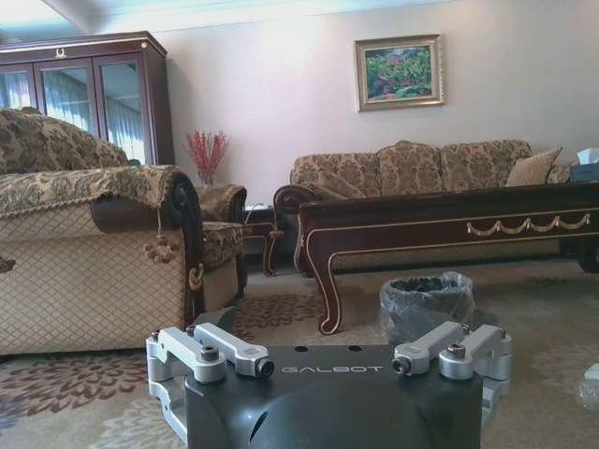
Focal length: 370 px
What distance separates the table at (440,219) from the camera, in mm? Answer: ~1344 mm.
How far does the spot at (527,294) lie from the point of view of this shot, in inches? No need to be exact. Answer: ~67 in.
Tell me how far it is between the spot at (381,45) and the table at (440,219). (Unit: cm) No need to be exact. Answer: ~257 cm.
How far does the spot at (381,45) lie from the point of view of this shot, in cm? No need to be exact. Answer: ~331 cm.
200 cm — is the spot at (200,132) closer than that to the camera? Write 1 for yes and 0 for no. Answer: 0
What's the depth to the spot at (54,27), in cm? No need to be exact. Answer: ~322 cm.
